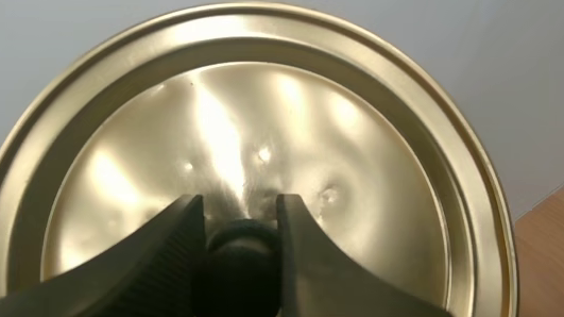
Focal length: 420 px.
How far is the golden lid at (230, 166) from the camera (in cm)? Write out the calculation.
Real size ≈ 16.0 cm
Edges: (4, 143), (501, 195)
Size in the image = sqrt((501 - 4)^2 + (195 - 143)^2) = 500 px
Depth = focal length * real size / size in the image = 420 * 16.0 / 500 = 13.4 cm
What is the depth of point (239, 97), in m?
0.143
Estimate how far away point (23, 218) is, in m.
0.135
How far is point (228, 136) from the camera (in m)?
0.142
